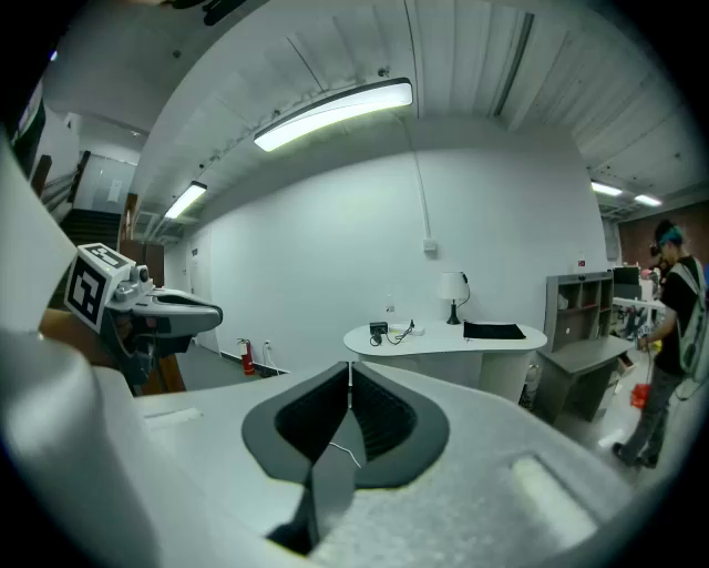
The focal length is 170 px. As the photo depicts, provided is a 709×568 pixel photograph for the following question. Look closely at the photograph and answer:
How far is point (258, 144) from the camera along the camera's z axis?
1019 mm

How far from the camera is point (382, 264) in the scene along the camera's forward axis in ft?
4.355

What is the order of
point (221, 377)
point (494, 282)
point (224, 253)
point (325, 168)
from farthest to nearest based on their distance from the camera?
point (224, 253) > point (221, 377) > point (325, 168) > point (494, 282)

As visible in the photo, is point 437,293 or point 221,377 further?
point 221,377

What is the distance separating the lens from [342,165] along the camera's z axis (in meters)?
1.397

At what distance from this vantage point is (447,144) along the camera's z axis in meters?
1.084

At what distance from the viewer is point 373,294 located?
136.2 cm

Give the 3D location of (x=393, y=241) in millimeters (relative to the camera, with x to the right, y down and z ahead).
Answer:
(325, -321, 1289)

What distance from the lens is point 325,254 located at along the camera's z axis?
1490 mm

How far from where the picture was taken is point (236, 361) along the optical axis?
208.3cm

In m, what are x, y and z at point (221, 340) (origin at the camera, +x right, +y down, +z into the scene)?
(-2.102, 0.930, 2.185)

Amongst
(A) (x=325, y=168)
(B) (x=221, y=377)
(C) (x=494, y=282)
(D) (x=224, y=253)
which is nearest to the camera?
(C) (x=494, y=282)

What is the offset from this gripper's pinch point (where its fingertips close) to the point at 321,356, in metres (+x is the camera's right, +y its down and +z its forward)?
(-0.299, 0.686, 1.447)

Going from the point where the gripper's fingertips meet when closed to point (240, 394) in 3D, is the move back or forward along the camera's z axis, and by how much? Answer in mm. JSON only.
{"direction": "back", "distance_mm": 52}

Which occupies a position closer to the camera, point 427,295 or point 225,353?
point 427,295

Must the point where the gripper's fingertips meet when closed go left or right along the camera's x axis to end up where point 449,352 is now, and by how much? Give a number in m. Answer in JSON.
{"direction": "right", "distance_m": 0.462}

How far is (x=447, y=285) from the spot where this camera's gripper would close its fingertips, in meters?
1.114

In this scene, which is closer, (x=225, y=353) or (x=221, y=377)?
(x=221, y=377)

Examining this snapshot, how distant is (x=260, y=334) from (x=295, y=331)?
560 millimetres

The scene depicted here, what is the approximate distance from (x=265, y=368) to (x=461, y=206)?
2663 millimetres

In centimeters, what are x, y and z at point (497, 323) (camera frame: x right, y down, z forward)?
(96.4, 27.7, 89.0)

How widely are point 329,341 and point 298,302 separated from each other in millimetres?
486

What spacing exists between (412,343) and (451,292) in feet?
1.443

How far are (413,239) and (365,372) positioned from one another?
129.6 cm

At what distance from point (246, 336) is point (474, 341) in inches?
94.48

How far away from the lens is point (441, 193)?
1.142m

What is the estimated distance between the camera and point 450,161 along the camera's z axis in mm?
1091
